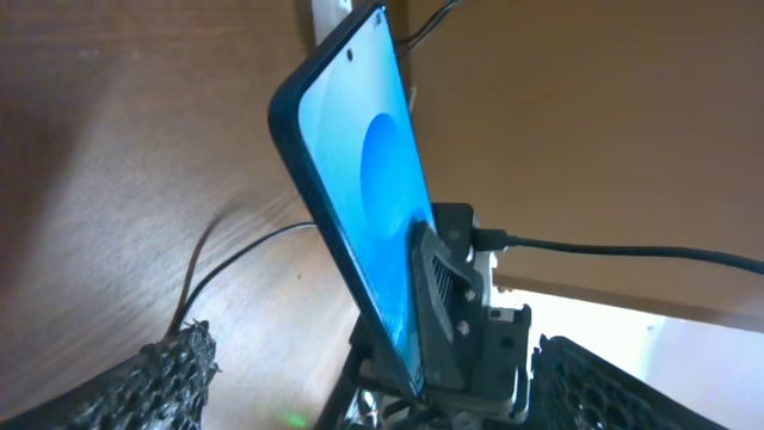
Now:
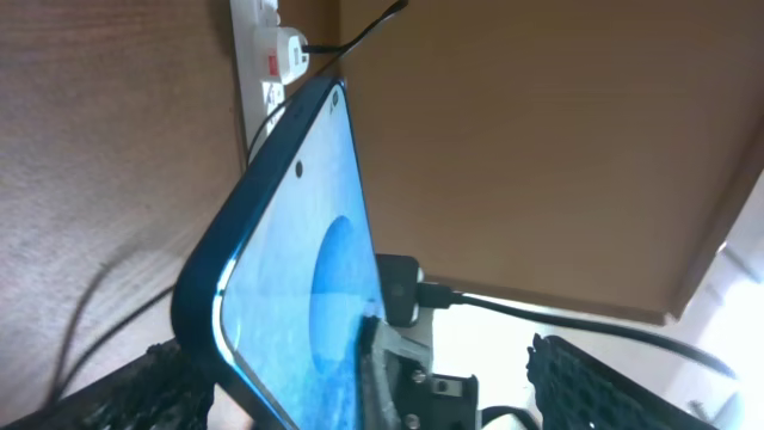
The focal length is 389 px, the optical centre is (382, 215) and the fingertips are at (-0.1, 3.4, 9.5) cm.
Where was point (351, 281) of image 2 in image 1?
[400, 180]
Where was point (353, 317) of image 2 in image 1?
[404, 214]
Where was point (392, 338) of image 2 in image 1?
[442, 250]
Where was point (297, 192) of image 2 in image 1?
[349, 72]
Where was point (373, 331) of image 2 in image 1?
[421, 231]
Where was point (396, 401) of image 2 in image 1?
[448, 309]
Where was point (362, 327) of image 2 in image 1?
[412, 226]
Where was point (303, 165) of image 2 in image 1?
[353, 54]
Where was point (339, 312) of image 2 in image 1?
[388, 196]
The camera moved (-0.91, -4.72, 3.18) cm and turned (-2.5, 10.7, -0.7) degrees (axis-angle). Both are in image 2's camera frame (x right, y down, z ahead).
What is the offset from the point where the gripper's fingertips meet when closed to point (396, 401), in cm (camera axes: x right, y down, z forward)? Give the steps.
Match in image 1: (448, 309)
Lens distortion: small
Corrected for the turn = (448, 309) rotated by (2.5, -10.7, 0.7) degrees = (373, 290)
Parallax in y = 290 - 401 = -111 px
Pixels from centre = 290 - 215 = 75 px
Depth = (focal length * move down - pixels from centre * move ahead) / parallax = (389 * (-4.72) - 75 * 3.18) / (-111) = (-1836.08 - 238.5) / (-111) = -2074.58 / (-111) = 18.7 cm
Right of the camera = (x - centre x) * depth / focal length = (396 - 382) * 18.7 / 389 = 0.7 cm
Down from the camera = (y - centre y) * depth / focal length = (401 - 215) * 18.7 / 389 = 8.9 cm
Offset = (right, down, depth) - fingertips = (0.7, 8.9, 18.7) - (-0.1, 3.4, 9.5) = (0.8, 5.5, 9.2) cm
Between the fingers? no
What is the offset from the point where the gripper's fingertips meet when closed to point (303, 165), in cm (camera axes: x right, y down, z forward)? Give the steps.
Match in image 1: (353, 54)
Lens distortion: small
Corrected for the turn = (353, 54) rotated by (2.5, -10.7, 0.7) degrees = (279, 27)
Parallax in y = 27 - 165 = -138 px
Pixels from centre = 27 - 215 = -188 px
Depth = (focal length * move down - pixels from centre * move ahead) / parallax = (389 * (-4.72) - (-188) * 3.18) / (-138) = (-1836.08 - (-597.84)) / (-138) = -1238.24 / (-138) = 9.0 cm
Right of the camera = (x - centre x) * depth / focal length = (303 - 382) * 9.0 / 389 = -1.8 cm
Down from the camera = (y - centre y) * depth / focal length = (165 - 215) * 9.0 / 389 = -1.2 cm
Offset = (right, down, depth) - fingertips = (-1.8, -1.2, 9.0) - (-0.1, 3.4, 9.5) = (-1.7, -4.6, -0.5) cm
Between the fingers? no
